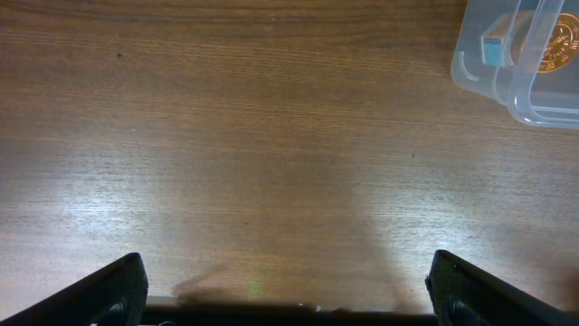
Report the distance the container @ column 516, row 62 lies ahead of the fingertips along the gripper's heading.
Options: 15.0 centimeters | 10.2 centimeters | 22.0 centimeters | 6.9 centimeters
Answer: 10.2 centimeters
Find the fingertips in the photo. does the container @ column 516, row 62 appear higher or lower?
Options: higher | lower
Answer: higher
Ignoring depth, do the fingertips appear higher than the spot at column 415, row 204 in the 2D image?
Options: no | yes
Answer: no
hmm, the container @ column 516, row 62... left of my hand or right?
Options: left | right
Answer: right
